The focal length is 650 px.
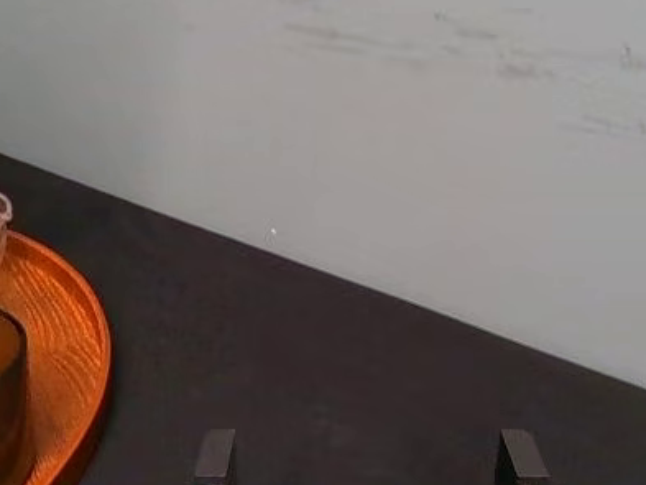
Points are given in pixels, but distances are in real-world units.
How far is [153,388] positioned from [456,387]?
0.539 ft

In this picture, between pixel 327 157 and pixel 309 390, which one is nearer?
pixel 309 390

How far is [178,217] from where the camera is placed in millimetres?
517

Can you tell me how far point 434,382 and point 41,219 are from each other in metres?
0.305

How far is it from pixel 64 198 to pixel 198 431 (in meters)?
0.280

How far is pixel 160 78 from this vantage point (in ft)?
1.579

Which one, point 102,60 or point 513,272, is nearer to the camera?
point 513,272

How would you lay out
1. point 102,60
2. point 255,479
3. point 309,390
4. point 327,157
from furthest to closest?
1. point 102,60
2. point 327,157
3. point 309,390
4. point 255,479

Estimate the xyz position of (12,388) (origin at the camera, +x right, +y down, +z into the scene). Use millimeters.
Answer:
(-114, 54, 239)

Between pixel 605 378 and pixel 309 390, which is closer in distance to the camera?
pixel 309 390

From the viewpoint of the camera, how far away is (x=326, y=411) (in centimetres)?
32.9

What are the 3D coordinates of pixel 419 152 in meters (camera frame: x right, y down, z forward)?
(0.062, -0.057, 0.411)

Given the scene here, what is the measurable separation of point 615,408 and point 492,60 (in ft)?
0.700

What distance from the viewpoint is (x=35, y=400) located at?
304mm

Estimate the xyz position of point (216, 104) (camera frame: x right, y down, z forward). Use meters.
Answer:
(-0.076, -0.098, 0.467)

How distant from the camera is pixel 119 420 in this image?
1.001 feet

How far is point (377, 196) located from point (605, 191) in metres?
0.143

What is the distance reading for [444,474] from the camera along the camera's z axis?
0.986 feet

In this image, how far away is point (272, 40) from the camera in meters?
0.432

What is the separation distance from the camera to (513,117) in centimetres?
37.9

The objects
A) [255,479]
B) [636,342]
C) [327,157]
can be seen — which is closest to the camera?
[255,479]

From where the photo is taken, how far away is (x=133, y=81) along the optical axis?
0.492m

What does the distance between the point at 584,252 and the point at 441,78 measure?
13.6 cm
